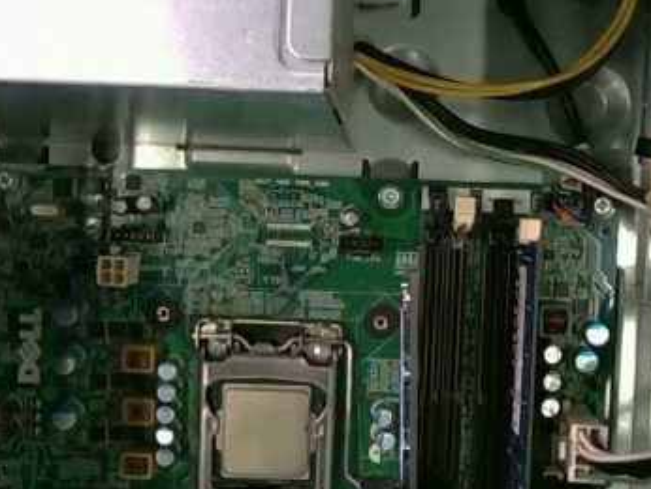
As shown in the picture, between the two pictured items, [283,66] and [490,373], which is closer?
[283,66]

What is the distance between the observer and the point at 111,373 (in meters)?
0.26

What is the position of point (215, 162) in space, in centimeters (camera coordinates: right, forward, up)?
(-3.8, 26.3, 2.9)

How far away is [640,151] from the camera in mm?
228

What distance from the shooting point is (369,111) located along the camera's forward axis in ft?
0.86

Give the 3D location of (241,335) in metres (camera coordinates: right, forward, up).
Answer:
(-0.028, 0.257, -0.031)

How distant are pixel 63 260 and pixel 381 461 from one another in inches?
5.09

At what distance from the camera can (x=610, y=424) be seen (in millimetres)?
254

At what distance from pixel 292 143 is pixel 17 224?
0.334 feet

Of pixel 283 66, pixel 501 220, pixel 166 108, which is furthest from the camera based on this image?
pixel 501 220

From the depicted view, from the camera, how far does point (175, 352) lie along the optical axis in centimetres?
26.1

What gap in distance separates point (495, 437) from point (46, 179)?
176mm

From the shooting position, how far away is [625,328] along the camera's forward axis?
25.8 centimetres

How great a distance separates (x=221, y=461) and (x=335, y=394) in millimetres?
45

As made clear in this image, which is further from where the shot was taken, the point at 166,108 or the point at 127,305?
the point at 127,305

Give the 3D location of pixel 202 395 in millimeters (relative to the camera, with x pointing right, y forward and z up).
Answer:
(-41, 256, -51)

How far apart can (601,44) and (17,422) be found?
0.23m

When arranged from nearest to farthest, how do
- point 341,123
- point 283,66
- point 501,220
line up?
point 283,66 < point 341,123 < point 501,220

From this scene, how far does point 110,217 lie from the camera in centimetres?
26.0

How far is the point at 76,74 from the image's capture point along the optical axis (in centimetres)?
11.6

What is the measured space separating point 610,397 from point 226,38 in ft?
0.65

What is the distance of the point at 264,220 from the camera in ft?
0.84
